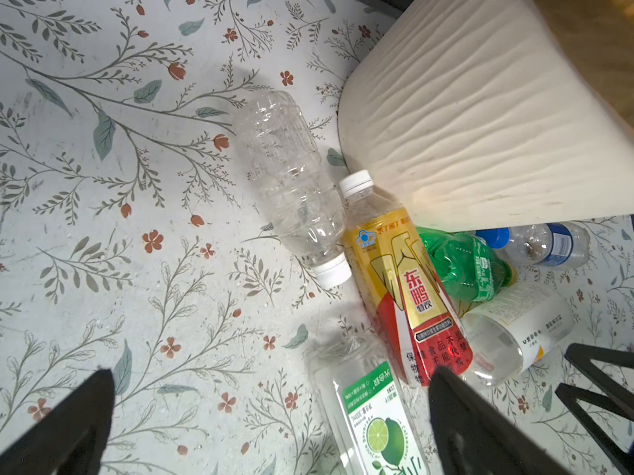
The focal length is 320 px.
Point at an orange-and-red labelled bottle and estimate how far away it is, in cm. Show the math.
Location: (400, 284)
Edge pixels: (362, 295), (432, 262)
Size in pixels = sqrt((432 - 362)^2 + (295 - 262)^2) = 77 px
Physical size ≈ 6.7 cm
Depth = focal length * physical size / size in pixels = 320 * 6.7 / 77 = 27.8 cm
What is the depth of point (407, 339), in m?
0.27
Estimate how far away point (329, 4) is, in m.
0.40
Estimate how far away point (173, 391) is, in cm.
24.3
